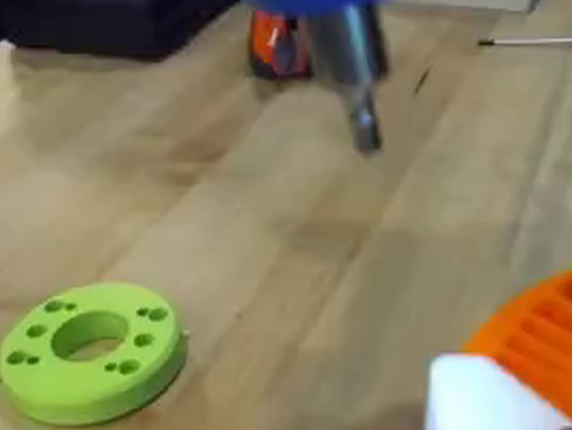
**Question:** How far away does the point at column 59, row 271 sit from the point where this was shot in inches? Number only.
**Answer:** 19.5

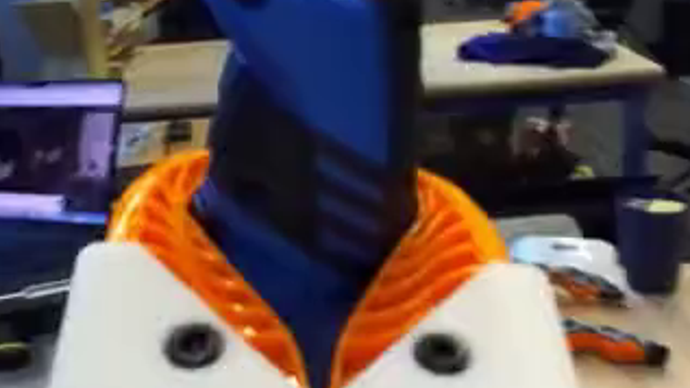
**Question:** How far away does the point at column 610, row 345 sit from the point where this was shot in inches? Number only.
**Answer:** 30.8

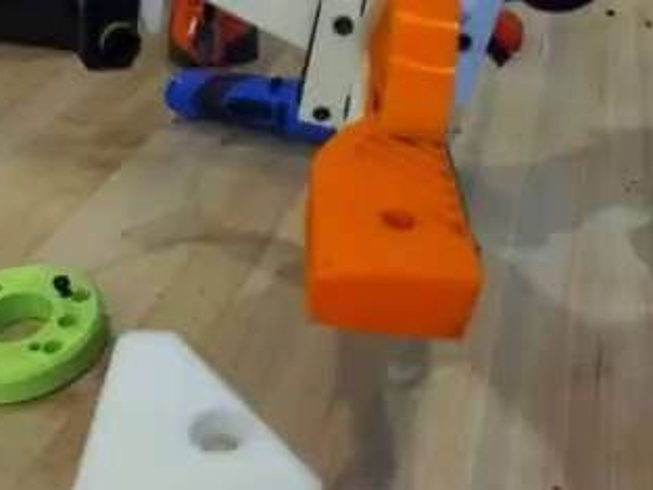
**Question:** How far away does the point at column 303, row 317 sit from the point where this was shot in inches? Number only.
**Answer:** 16.5

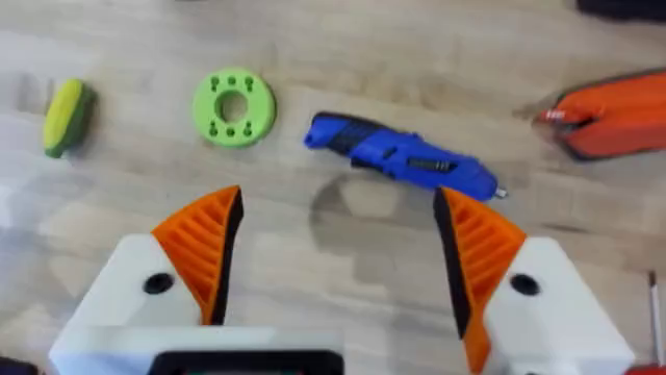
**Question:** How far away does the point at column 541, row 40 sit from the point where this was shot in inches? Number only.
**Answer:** 16.5

